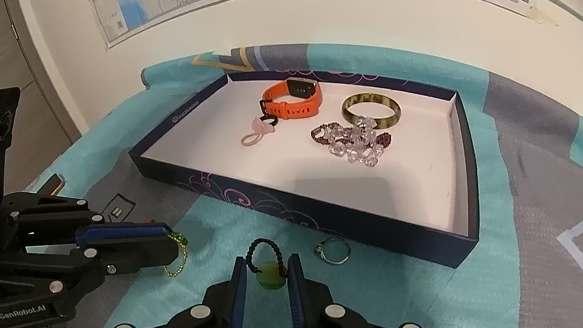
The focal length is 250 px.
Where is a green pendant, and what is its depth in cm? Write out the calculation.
Location: (269, 278)
Edge pixels: (262, 264), (277, 289)
Apparent span = sqrt((277 - 262)^2 + (289 - 264)^2) = 29 px
Actual span: about 1.4 cm
Distance = focal length * actual span / apparent span = 250 * 1.4 / 29 = 12.1 cm
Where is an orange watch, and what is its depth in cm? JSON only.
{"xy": [301, 88], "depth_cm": 26.9}
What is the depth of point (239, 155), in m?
0.231
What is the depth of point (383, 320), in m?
0.113
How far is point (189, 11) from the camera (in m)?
0.364
